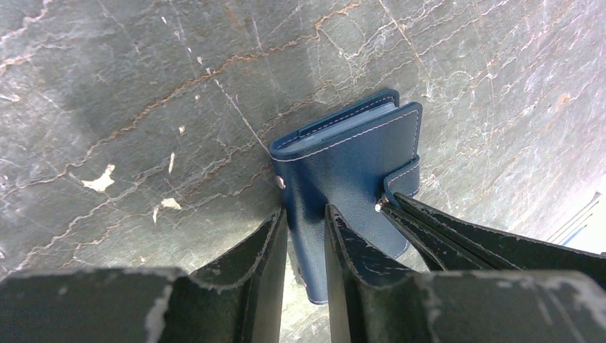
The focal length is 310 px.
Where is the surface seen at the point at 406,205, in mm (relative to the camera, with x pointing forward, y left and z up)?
(147, -47, -16)

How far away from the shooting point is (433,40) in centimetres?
15.6

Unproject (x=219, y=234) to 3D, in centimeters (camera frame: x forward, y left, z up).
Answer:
(13.8, 3.9, -2.7)

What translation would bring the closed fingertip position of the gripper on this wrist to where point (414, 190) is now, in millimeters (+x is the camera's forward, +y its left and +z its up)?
(28, -63, 8)

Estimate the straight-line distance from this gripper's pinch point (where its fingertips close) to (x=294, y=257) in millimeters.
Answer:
37

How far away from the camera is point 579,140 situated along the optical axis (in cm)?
35.1

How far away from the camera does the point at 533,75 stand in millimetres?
228

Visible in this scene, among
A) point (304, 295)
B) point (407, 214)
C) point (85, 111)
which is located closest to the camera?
point (85, 111)

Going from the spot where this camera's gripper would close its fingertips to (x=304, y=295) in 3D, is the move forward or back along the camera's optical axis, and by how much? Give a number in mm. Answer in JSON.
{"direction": "forward", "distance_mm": 44}

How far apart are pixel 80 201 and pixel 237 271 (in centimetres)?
6.7

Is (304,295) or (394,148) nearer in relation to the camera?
(394,148)

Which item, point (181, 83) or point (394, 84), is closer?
point (181, 83)

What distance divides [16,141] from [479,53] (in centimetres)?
21.6

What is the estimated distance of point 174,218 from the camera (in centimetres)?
12.3

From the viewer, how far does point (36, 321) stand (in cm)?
3.0

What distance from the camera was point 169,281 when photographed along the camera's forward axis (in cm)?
3.3

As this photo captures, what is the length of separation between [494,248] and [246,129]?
10.3cm

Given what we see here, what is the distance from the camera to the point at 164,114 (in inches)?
4.10

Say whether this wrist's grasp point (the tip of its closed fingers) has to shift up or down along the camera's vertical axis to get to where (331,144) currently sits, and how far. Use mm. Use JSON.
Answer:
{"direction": "up", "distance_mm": 30}

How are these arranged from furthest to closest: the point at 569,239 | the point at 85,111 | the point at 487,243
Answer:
the point at 569,239 > the point at 487,243 > the point at 85,111

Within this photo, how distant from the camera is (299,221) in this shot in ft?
0.47

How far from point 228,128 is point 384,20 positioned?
0.273ft

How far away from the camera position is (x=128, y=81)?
0.09m

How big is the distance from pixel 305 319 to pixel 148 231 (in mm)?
129

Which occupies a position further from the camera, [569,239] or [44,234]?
[569,239]

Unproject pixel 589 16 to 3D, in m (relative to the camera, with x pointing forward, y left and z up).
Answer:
(0.234, -0.214, 0.119)

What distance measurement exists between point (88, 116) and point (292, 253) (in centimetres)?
11.3
